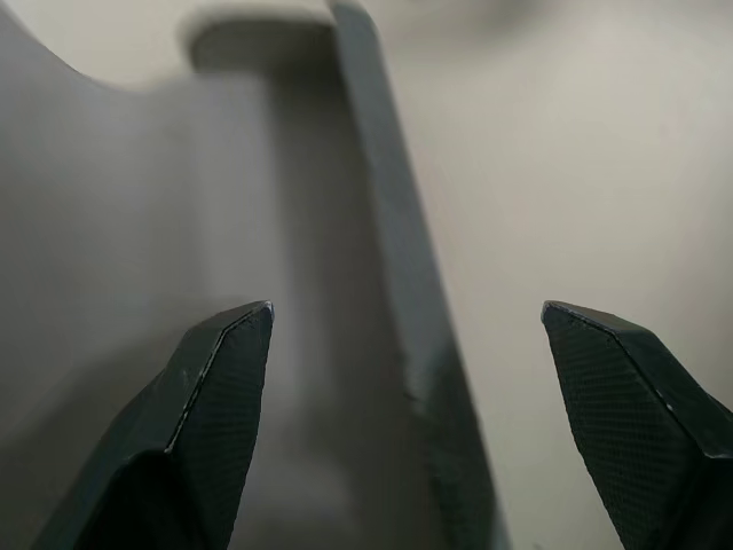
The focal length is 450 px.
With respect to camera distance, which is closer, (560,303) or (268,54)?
(560,303)

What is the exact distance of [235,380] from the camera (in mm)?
77

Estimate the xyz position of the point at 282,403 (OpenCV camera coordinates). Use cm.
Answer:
(-2.0, 3.0, 10.7)

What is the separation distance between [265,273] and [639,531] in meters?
0.10

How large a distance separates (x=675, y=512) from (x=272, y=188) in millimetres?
119

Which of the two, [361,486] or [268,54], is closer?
[361,486]

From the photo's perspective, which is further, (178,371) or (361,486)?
(361,486)

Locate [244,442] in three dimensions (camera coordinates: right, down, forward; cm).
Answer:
(-2.2, 3.0, 8.1)

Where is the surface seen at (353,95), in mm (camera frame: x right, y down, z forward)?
(-4, -60, 148)

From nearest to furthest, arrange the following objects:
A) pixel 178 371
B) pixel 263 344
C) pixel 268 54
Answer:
1. pixel 178 371
2. pixel 263 344
3. pixel 268 54

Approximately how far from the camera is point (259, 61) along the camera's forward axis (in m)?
0.15

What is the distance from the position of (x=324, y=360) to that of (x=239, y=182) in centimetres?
6.1

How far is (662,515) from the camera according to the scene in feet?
0.20

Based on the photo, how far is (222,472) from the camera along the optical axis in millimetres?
70

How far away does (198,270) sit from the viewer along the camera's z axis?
0.12 meters

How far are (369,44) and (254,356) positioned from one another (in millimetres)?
123

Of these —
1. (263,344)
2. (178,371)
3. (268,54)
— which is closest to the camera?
(178,371)

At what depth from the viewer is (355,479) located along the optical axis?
0.10m

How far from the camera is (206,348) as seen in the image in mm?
72

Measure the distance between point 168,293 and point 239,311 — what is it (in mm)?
38

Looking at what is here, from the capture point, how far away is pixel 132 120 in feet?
0.46

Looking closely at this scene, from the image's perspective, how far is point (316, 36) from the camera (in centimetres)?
15.8

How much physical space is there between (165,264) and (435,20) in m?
0.14
